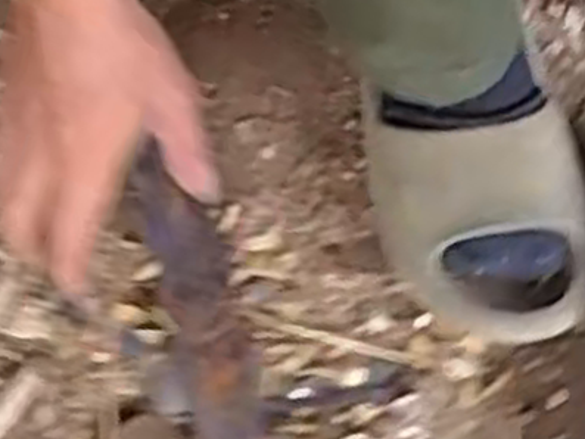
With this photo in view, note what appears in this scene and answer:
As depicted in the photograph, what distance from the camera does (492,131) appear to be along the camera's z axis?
0.59m

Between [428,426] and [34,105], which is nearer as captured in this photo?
[34,105]

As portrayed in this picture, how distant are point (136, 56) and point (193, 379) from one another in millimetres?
198

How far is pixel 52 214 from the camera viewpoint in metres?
0.55

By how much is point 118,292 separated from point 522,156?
0.780ft

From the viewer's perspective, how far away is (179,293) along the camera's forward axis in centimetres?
62.6

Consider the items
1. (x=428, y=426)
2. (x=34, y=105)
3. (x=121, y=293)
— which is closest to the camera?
(x=34, y=105)

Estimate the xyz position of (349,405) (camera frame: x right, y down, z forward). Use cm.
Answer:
(3.1, 9.8, 60.0)

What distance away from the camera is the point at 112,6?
502 mm

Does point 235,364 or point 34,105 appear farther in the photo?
point 235,364

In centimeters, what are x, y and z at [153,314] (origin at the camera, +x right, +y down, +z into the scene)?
(-7.6, 5.2, 64.2)

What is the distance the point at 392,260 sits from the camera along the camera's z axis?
0.61 m

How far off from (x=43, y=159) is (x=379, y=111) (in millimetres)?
190

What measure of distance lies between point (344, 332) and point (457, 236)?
84 mm

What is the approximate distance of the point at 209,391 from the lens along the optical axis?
2.008 ft

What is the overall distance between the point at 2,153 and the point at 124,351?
135 mm

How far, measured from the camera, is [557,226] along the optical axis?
587mm

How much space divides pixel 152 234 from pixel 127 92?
143 millimetres

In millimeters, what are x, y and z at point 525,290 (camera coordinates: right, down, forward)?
(123, 38, 591)

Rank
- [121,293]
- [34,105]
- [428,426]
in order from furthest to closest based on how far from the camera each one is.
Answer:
[121,293] > [428,426] > [34,105]

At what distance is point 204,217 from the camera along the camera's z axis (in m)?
0.64

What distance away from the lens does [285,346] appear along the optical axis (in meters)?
0.62
